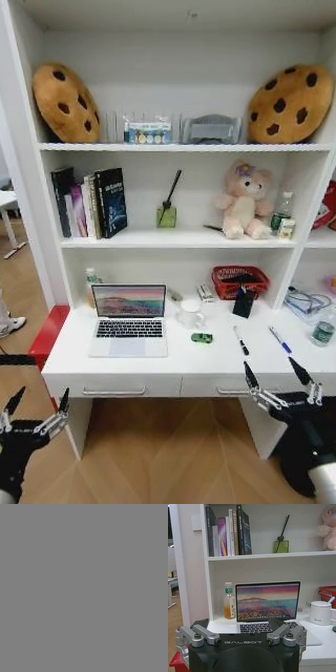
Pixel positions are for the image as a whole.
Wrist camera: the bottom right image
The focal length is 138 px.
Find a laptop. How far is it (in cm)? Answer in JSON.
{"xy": [268, 605], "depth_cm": 66.4}
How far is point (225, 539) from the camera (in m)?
0.750
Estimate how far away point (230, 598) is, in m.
0.752
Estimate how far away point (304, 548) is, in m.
0.927
